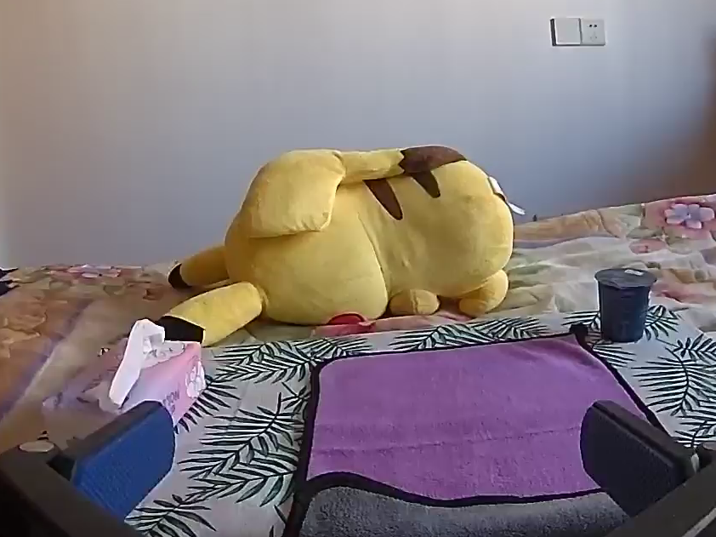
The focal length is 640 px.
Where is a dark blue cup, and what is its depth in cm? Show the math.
Location: (625, 303)
Opposite edges: (625, 267), (631, 342)
Size in pixels = √((631 − 625)² + (342 − 267)²) = 75 px
Real size ≈ 7.9 cm
Depth = focal length × real size / size in pixels = 640 × 7.9 / 75 = 67.4 cm
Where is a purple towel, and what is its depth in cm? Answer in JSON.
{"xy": [462, 412], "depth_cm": 51.3}
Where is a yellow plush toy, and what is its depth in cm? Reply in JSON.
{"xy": [368, 242], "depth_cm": 78.8}
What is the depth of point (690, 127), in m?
1.794
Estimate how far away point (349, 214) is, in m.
0.788
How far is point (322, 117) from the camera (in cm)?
173.5
